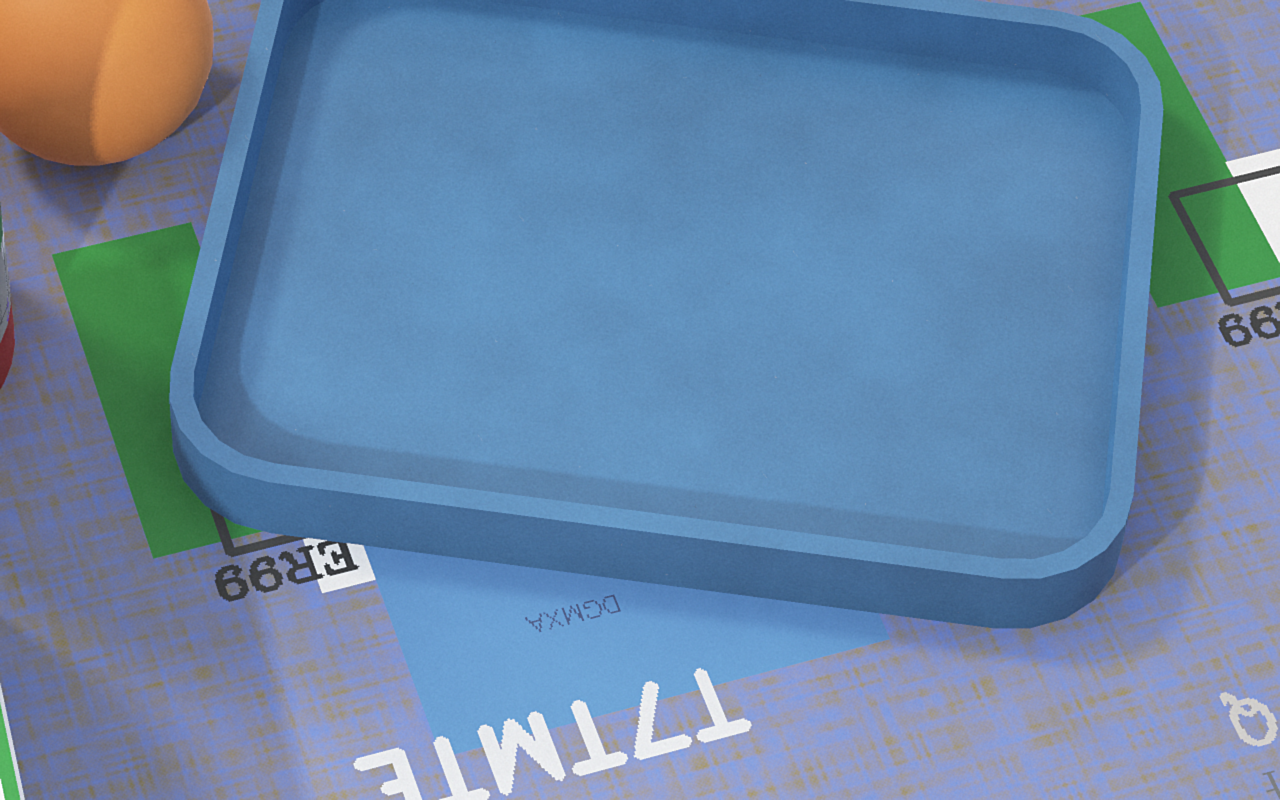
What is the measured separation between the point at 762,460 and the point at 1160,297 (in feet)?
0.36

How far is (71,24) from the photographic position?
102.3cm

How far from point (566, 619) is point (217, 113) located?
170mm

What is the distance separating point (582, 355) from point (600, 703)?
95 mm

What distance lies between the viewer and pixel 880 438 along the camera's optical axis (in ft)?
3.35

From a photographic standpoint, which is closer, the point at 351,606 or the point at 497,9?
the point at 351,606

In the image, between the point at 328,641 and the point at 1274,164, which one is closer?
the point at 328,641

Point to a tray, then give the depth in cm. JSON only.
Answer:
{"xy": [686, 294], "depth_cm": 104.6}

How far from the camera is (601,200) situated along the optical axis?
1062mm

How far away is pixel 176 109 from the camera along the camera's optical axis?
104.3cm

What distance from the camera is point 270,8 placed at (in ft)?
3.52

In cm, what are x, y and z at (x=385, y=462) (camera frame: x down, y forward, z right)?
(1.4, 101.2, -5.8)

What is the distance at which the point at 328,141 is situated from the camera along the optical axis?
106.9 centimetres

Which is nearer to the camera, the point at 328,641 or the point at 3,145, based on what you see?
the point at 328,641

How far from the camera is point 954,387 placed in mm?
1032

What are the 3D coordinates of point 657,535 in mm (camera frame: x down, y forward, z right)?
(30, 984, 4)

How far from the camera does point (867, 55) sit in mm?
1093

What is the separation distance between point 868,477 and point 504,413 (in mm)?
85
